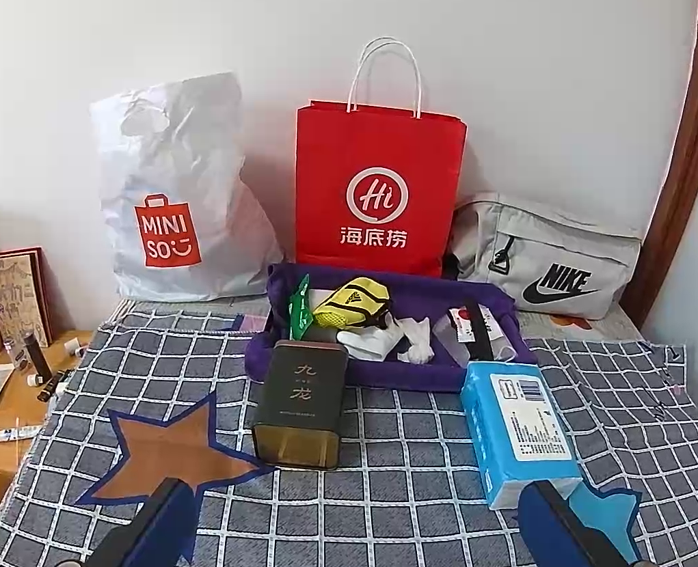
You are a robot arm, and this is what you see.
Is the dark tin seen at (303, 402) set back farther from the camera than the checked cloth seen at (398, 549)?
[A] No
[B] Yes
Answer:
B
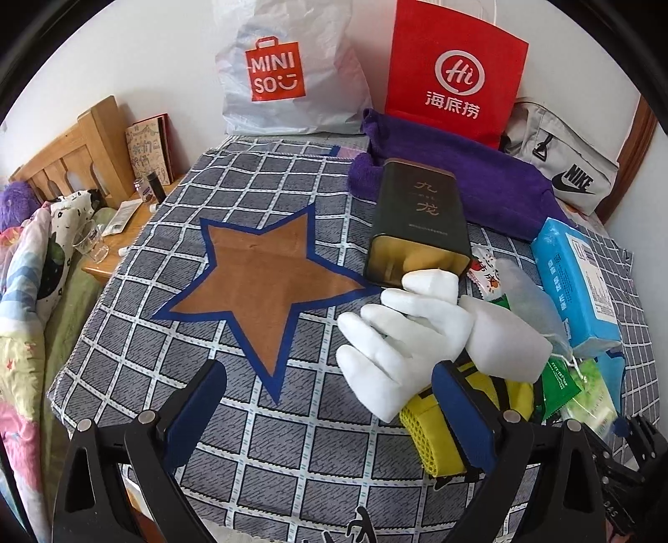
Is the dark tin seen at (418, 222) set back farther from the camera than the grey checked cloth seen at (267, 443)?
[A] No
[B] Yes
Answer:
B
